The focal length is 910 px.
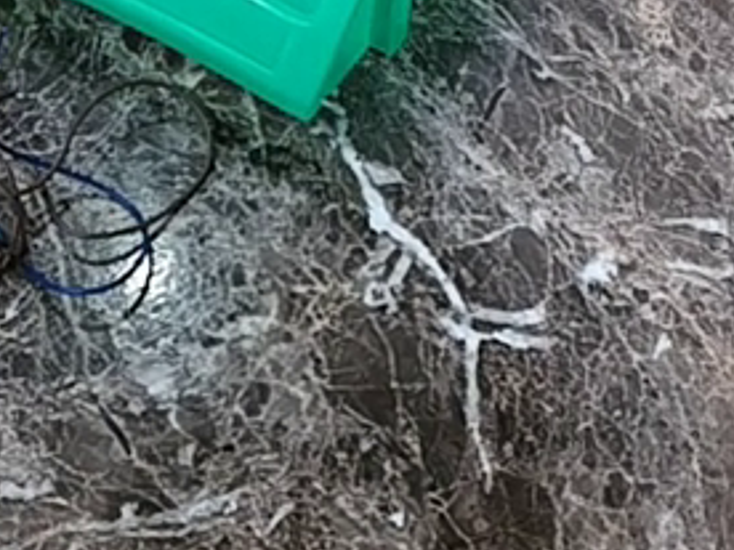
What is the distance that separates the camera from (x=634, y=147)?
0.986 feet

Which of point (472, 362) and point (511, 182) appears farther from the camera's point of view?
point (511, 182)

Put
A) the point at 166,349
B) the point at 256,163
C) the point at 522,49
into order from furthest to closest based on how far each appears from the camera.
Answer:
the point at 522,49 → the point at 256,163 → the point at 166,349

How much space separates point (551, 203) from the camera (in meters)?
0.288

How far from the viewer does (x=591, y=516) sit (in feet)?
0.796

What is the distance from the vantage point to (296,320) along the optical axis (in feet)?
0.867

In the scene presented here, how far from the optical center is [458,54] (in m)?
0.314

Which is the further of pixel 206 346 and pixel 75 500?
pixel 206 346

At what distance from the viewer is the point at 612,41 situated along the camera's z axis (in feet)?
1.060

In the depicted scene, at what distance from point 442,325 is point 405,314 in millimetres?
11

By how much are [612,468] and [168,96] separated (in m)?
0.185

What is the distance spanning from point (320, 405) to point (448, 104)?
11.4 cm

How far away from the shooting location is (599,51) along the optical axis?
0.320m

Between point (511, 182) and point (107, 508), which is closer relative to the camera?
point (107, 508)

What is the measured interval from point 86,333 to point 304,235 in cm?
7.2

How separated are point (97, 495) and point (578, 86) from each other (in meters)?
0.208

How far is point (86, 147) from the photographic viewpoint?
288 millimetres

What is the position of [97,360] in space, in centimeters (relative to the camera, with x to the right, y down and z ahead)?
(-7.7, 2.5, 25.5)

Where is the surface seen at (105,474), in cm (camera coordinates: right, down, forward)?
(-7.1, 5.5, 23.9)

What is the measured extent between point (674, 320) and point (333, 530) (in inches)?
4.78

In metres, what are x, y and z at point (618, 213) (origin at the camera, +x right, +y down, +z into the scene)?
(0.081, -0.019, 0.288)

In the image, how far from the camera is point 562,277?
276mm

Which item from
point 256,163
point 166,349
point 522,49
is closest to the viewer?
point 166,349
